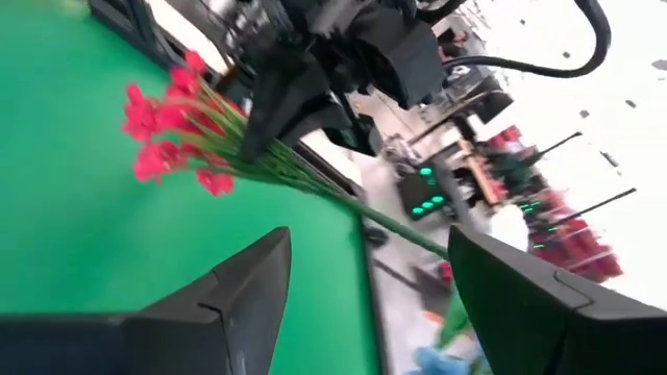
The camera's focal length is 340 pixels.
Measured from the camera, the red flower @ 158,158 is 10.1 in away.
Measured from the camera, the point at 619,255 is 125.4 in away.
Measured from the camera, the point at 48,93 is 14.1 in away.
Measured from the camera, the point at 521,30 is 179.9 in away.
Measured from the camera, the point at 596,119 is 140.2 in away.
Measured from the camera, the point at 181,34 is 23.3 in away.
